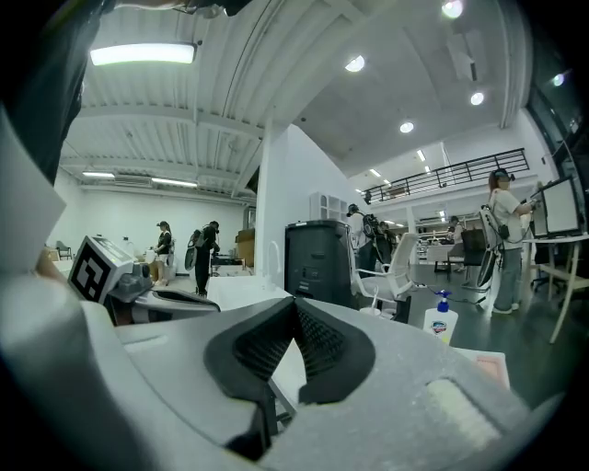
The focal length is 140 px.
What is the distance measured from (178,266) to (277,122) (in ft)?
14.42

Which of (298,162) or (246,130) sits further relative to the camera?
(298,162)

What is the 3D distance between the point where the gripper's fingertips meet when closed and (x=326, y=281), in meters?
1.11

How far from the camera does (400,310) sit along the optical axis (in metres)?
0.30

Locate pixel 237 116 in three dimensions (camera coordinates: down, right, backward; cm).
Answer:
(-160.9, -78.7, -154.7)

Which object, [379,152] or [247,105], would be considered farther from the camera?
[379,152]

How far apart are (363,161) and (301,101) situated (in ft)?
20.02

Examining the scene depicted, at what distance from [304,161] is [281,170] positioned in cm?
160.8

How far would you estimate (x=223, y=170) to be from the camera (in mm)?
2931

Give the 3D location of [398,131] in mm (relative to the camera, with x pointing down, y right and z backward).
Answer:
(-3997, 4149, -4071)

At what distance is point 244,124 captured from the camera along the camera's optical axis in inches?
65.65

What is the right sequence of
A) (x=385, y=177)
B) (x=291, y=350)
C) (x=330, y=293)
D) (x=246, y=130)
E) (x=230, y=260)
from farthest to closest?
(x=385, y=177), (x=230, y=260), (x=246, y=130), (x=330, y=293), (x=291, y=350)

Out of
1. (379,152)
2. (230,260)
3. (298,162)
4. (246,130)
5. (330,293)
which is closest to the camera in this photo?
(330,293)

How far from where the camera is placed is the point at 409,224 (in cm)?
430.2

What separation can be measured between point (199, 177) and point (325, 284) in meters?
3.43

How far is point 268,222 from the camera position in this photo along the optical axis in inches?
52.37

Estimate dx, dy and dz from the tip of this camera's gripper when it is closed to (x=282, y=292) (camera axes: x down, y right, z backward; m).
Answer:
(0.339, -0.070, -0.741)

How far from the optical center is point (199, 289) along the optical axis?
2.17 metres

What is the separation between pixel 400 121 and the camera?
11.884 ft

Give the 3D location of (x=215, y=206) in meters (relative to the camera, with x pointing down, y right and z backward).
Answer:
(-0.761, -2.428, -3.959)

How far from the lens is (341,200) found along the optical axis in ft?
10.21

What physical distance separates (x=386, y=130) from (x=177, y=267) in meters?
8.77

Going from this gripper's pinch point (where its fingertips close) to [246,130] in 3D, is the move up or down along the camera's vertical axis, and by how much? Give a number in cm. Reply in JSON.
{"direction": "up", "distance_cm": 150.1}

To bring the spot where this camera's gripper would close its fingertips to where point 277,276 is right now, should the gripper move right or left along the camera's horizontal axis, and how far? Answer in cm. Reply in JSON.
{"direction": "left", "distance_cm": 15.9}

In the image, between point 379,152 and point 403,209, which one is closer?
point 403,209

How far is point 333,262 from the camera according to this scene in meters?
1.15

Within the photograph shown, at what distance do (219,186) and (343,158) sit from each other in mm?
6060
